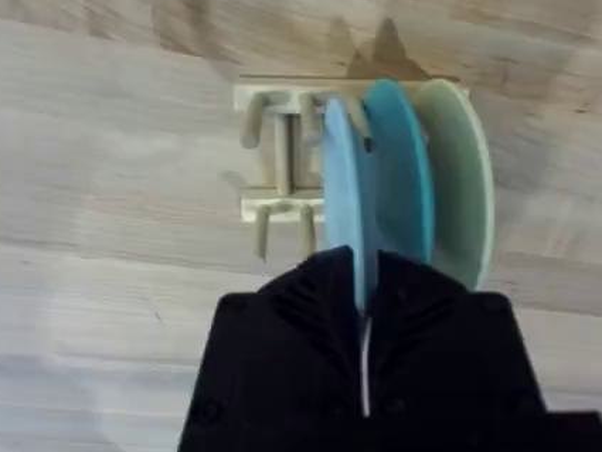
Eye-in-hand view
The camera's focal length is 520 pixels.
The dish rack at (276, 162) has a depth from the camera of 30.5 centimeters.
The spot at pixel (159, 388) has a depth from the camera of 40.6 centimeters.
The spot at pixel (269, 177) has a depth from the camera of 31.6 centimeters.
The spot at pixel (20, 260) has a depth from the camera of 34.8 centimeters.
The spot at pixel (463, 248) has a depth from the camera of 21.9 centimeters.
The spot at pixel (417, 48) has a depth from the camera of 27.7 centimeters.
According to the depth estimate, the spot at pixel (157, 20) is 27.4 centimeters from the camera.
